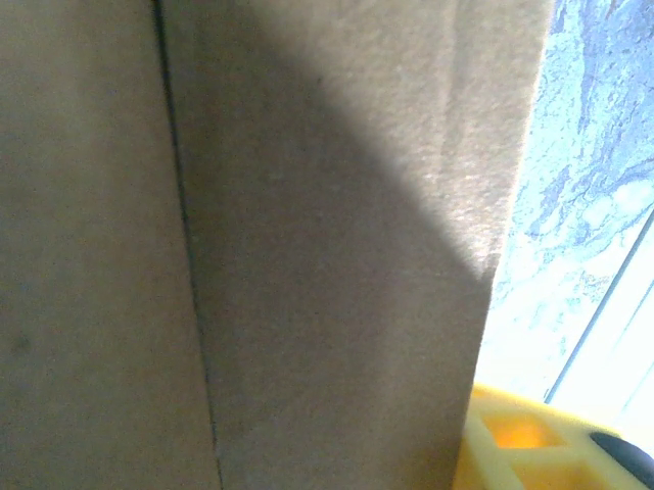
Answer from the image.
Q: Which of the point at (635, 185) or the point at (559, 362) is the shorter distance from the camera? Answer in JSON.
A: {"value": "point at (635, 185)"}
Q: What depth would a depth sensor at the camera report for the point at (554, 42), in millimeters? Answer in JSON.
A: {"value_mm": 164}
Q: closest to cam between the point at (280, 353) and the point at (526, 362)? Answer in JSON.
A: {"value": "point at (280, 353)"}
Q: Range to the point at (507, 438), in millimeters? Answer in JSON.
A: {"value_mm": 71}
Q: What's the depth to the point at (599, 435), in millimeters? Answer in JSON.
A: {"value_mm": 62}
